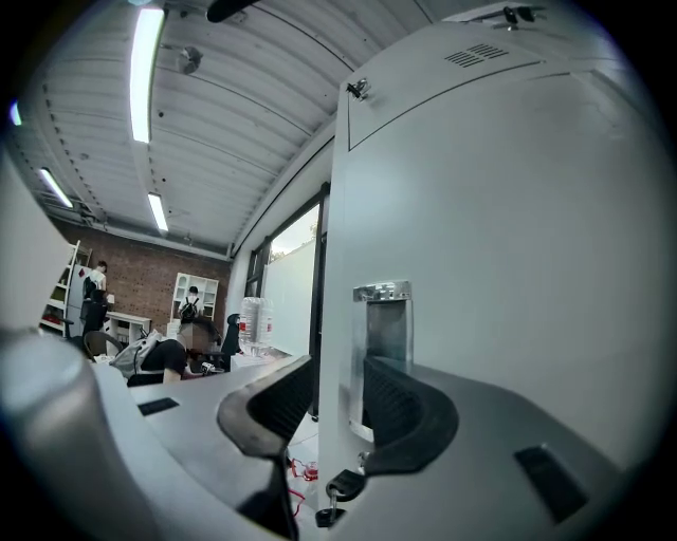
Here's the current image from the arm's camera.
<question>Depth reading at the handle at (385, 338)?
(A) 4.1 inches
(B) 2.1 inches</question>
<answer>A</answer>
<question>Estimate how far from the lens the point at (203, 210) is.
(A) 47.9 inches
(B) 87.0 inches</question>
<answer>B</answer>
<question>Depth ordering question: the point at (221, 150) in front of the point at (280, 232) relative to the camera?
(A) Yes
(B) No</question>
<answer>A</answer>
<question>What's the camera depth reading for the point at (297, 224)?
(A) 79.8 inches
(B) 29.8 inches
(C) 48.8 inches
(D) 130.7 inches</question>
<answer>A</answer>
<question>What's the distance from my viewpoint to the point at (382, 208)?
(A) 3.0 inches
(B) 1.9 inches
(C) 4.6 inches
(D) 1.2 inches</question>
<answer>C</answer>
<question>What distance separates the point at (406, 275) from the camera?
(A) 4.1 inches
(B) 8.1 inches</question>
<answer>A</answer>
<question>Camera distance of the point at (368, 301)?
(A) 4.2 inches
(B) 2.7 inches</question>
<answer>A</answer>
